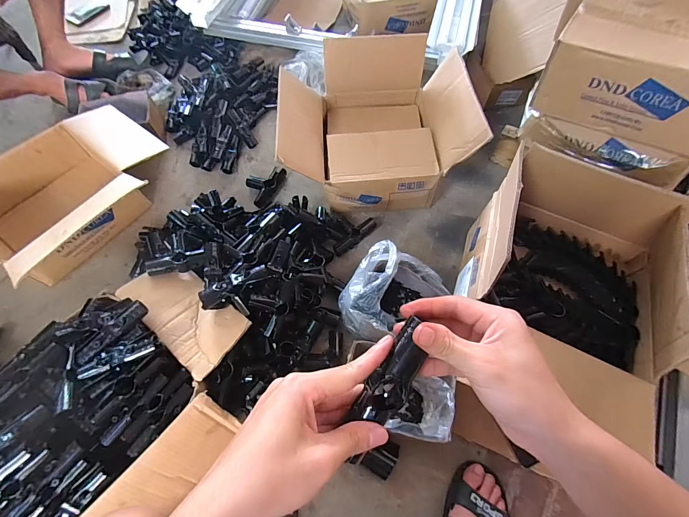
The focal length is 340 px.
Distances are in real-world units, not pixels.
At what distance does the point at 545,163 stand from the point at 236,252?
2.432 ft

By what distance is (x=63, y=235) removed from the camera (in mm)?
681

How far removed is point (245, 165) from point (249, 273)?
48.7 centimetres

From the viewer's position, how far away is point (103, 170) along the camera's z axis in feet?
3.308

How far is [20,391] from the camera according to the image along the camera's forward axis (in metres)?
0.560

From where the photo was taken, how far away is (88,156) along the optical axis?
976 mm

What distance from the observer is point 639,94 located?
23.68 inches

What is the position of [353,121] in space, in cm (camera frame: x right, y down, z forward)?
(2.6, -41.4, 102.0)

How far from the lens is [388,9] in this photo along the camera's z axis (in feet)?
3.933

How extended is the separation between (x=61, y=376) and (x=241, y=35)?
1.104m

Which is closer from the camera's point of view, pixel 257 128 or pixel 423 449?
pixel 423 449

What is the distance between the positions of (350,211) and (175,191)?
508 millimetres

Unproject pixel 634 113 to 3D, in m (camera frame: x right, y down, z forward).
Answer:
(0.539, -0.270, 0.628)

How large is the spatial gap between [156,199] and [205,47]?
66.4cm

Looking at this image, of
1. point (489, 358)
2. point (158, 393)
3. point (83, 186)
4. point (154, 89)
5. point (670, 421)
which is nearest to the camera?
point (489, 358)

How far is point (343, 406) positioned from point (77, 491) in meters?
0.529

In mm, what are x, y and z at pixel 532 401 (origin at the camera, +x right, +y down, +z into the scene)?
(133, 101, 238)

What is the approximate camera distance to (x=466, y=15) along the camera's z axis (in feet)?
3.265

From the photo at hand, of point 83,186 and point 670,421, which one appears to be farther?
point 83,186

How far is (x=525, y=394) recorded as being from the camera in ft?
0.785

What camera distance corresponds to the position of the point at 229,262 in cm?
69.6

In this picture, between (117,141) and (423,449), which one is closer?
(423,449)

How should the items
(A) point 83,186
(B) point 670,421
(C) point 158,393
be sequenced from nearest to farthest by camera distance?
(C) point 158,393
(B) point 670,421
(A) point 83,186
